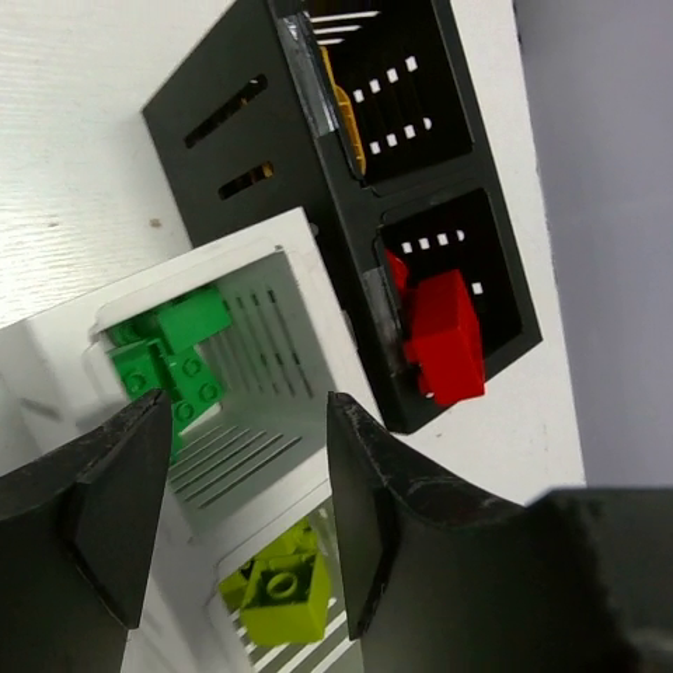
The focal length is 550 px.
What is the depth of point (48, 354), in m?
0.156
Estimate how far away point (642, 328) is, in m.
0.518
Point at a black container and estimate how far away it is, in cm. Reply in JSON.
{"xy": [254, 139], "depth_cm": 23.6}
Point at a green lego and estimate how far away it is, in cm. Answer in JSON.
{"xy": [288, 589], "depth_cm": 23.2}
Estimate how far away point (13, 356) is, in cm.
19.5
